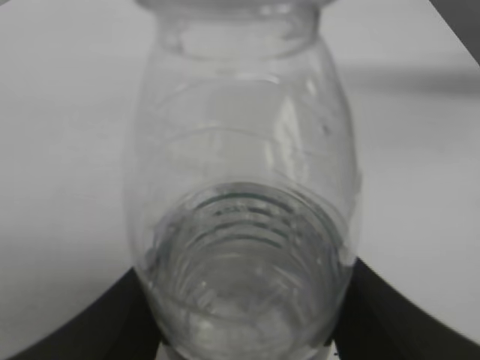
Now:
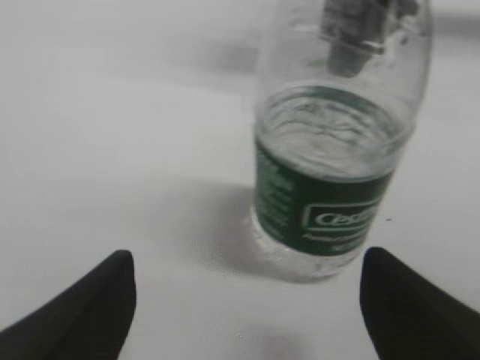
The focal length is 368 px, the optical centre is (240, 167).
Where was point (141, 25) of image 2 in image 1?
[74, 90]
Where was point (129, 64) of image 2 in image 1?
[51, 139]
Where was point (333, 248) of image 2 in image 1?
out of view
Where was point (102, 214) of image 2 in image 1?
out of view
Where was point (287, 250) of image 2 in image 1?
out of view
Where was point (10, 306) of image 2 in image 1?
out of view
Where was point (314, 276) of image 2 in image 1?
out of view
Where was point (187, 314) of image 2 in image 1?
out of view
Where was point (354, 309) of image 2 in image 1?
out of view
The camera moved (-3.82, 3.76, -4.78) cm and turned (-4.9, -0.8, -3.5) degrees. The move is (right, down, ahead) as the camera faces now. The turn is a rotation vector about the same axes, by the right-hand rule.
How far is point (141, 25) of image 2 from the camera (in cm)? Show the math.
In image 1: (74, 90)
Lens distortion: small
Corrected for the turn = (74, 90) rotated by (4.9, 0.8, 3.5) degrees = (82, 47)
Parallax in x = 82 - 141 = -59 px
Pixels from centre = 82 - 240 = -158 px
Depth = (focal length · move right - pixels from centre · move ahead) / parallax = (368 · (-3.82) - (-158) · (-4.78)) / (-59) = (-1405.76 - 755.24) / (-59) = -2161 / (-59) = 36.6 cm
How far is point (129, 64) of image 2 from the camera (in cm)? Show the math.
In image 1: (51, 139)
Lens distortion: small
Corrected for the turn = (51, 139) rotated by (4.9, 0.8, 3.5) degrees = (58, 96)
Parallax in x = 58 - 129 = -71 px
Pixels from centre = 58 - 240 = -182 px
Depth = (focal length · move right - pixels from centre · move ahead) / parallax = (368 · (-3.82) - (-182) · (-4.78)) / (-71) = (-1405.76 - 869.96) / (-71) = -2275.72 / (-71) = 32.1 cm
